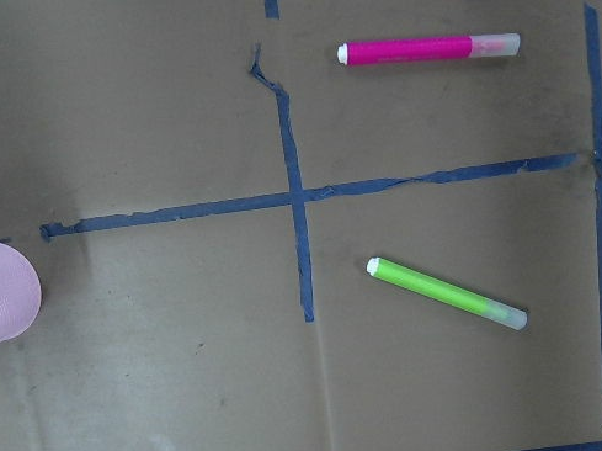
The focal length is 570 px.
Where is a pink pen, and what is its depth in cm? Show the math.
Location: (430, 49)
Edges: (336, 55), (519, 44)
Size in the image = sqrt((519 - 336)^2 + (55 - 44)^2) = 183 px
Real size: about 13.6 cm
Depth = focal length * real size / size in the image = 570 * 13.6 / 183 = 42.4 cm
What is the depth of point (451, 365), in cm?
47.3
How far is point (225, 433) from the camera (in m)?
0.485
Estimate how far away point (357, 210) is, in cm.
45.4
